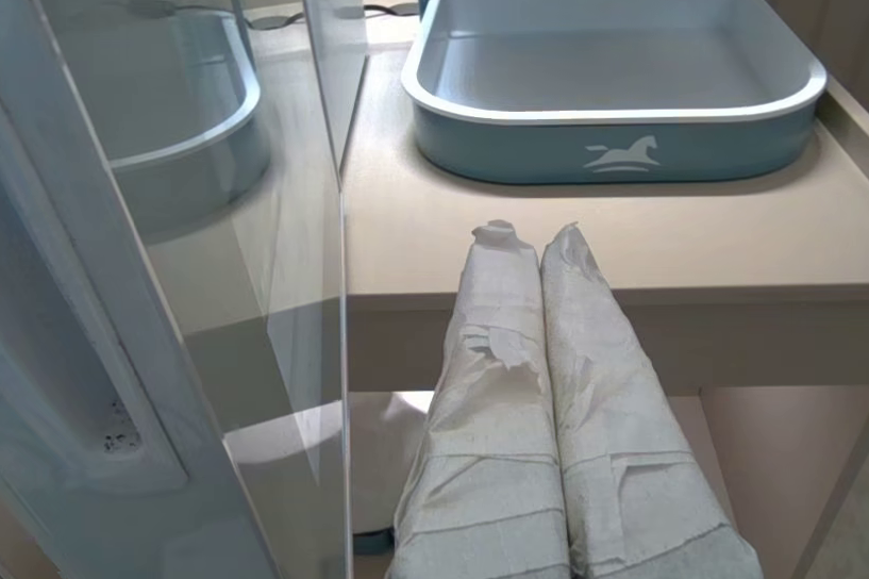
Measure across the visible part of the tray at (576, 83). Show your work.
Physical size ≈ 33.3 cm
Opposite edges: (406, 89), (827, 76)
Size in the image = sqrt((827 - 406)^2 + (89 - 76)^2) = 421 px
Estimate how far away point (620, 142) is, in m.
0.520
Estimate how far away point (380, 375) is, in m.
0.505
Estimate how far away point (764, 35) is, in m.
0.669
